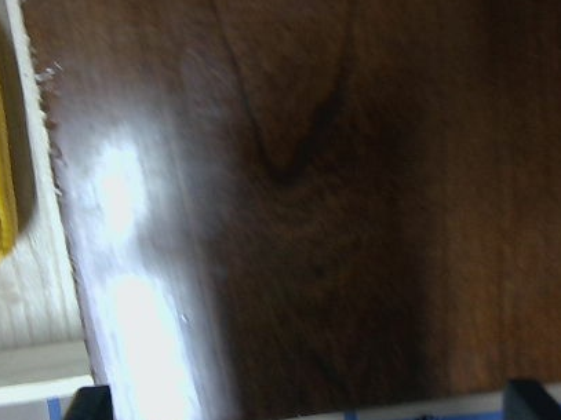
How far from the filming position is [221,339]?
29.5 cm

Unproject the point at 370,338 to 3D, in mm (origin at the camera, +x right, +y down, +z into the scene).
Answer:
(41, 58, 297)

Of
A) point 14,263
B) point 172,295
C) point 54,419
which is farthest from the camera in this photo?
point 54,419

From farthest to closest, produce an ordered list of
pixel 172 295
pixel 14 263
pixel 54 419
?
pixel 54 419
pixel 14 263
pixel 172 295

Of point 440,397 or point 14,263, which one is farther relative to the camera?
point 14,263

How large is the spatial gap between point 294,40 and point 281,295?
0.11 metres

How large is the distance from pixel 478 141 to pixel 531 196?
0.111ft

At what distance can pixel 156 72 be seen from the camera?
0.877ft

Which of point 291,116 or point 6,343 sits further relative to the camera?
point 6,343

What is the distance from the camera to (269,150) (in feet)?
0.91

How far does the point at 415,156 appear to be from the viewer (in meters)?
0.28

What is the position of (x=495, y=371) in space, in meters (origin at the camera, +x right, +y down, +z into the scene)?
(0.098, 0.073, 0.301)

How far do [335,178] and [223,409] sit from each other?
0.12 metres

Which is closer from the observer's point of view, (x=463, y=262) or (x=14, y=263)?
(x=463, y=262)

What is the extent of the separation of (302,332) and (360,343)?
0.088 ft

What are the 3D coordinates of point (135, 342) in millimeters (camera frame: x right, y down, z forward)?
(-66, 60, 293)

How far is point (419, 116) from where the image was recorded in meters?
0.28

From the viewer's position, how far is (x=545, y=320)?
0.970ft

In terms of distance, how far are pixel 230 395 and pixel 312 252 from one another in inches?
3.06

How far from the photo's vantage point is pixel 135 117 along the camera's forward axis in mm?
271

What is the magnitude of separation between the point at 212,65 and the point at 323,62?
0.05 metres

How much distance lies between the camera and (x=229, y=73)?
26.9cm

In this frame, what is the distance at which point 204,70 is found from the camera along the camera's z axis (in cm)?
26.8
